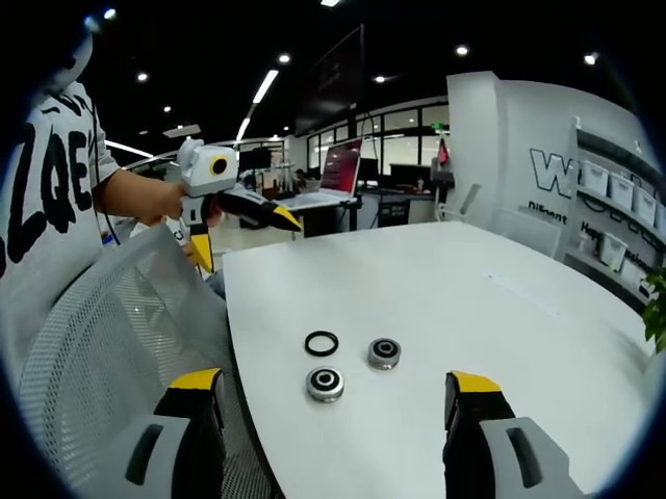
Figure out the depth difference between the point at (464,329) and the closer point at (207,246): In this image, the point at (464,329) is behind the point at (207,246) by roughly 10.2 centimetres.
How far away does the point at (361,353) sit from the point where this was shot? The distance between the lens and the point at (361,353) is 27.4 centimetres.
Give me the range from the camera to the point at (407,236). The camera is separated from the point at (407,236) by 76.1 centimetres.
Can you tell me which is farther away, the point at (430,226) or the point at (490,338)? Measured from the camera, the farther of the point at (430,226) and the point at (490,338) is the point at (430,226).
